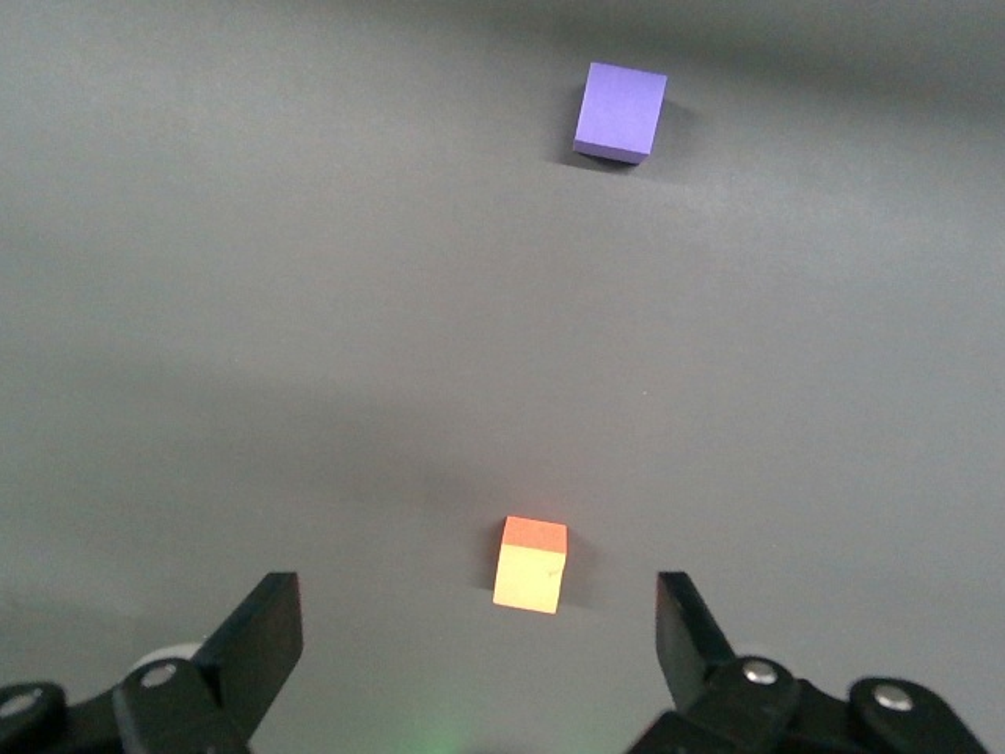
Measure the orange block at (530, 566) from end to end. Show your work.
Actual size ≈ 8.4 cm
Endpoints: (523, 608), (538, 520)
Size in the image = √((538 − 523)² + (608 − 520)²) = 89 px
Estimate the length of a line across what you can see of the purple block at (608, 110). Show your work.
Actual size ≈ 6.1 cm
Endpoints: (582, 105), (657, 122)
Size in the image = √((657 − 582)² + (122 − 105)²) = 77 px
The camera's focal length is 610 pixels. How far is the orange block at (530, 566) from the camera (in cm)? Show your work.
Distance from the camera = focal length × actual size / size in the image = 610 × 8.4 / 89 = 57.6 cm
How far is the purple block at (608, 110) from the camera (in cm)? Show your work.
Distance from the camera = focal length × actual size / size in the image = 610 × 6.1 / 77 = 48.3 cm
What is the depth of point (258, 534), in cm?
64.3
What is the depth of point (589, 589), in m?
0.62
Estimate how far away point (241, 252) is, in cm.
58.3
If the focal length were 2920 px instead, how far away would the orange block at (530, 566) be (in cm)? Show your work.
Distance from the camera = focal length × actual size / size in the image = 2920 × 8.4 / 89 = 275.6 cm
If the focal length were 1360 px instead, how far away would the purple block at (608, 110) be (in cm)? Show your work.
Distance from the camera = focal length × actual size / size in the image = 1360 × 6.1 / 77 = 107.7 cm
